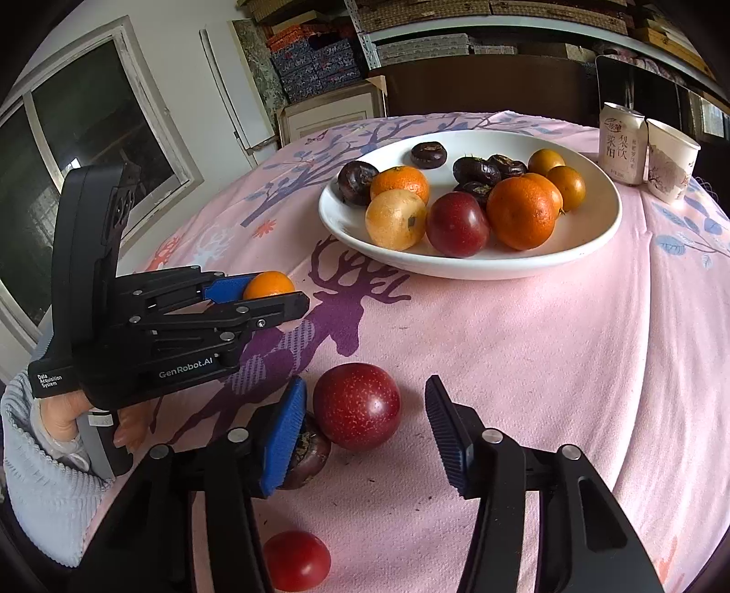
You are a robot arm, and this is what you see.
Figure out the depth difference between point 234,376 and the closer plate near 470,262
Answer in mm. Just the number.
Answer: 46
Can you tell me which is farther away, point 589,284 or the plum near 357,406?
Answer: point 589,284
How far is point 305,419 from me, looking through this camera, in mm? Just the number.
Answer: 116
